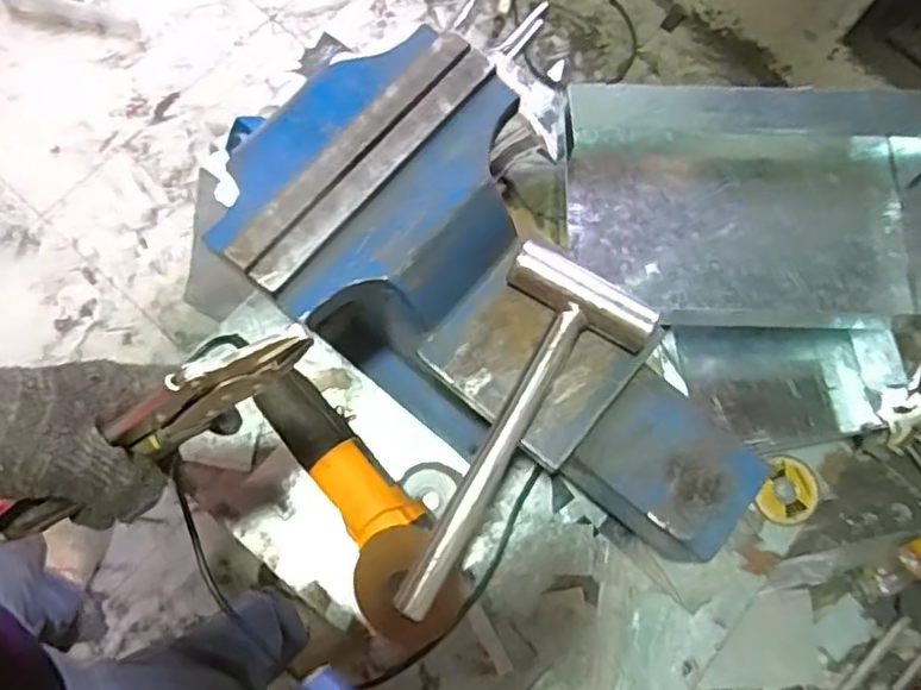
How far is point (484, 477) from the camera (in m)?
0.539
